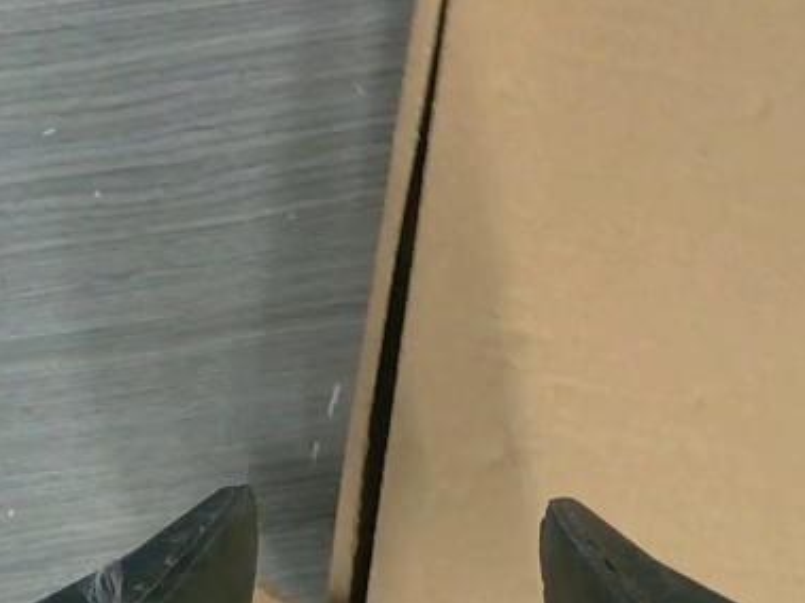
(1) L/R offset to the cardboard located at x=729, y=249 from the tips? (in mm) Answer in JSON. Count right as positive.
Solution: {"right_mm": 80}
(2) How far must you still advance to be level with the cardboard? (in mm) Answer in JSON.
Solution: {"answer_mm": 73}
